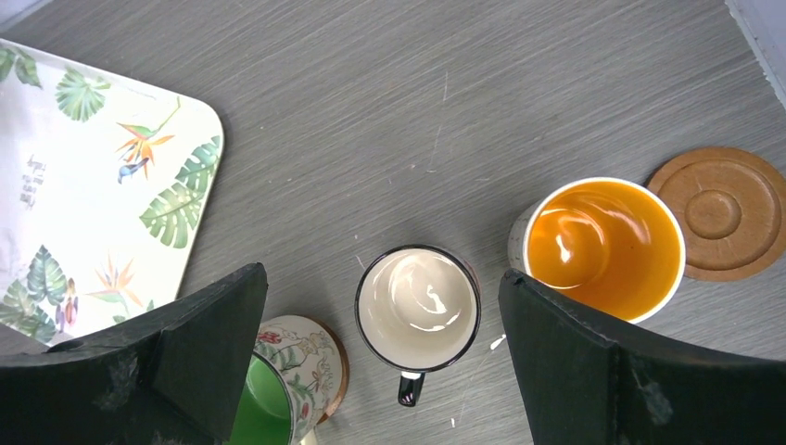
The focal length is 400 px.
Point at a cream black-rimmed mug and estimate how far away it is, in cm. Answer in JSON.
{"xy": [418, 291], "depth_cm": 29.1}
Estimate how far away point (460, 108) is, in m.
0.38
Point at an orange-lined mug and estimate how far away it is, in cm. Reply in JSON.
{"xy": [596, 243], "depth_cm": 33.4}
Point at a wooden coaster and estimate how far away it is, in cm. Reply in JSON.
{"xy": [718, 185], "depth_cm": 32.3}
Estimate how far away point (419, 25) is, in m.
0.39
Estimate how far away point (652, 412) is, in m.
0.06
